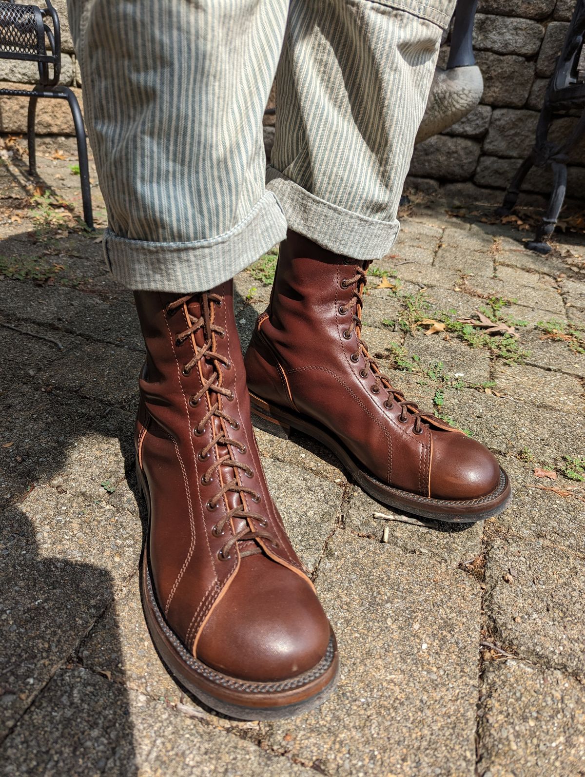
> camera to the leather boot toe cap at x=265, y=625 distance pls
446 mm
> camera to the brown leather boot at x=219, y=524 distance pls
491 mm
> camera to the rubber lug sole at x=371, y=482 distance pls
619 mm
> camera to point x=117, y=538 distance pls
554 mm
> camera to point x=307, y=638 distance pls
447 mm
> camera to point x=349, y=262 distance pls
606 mm
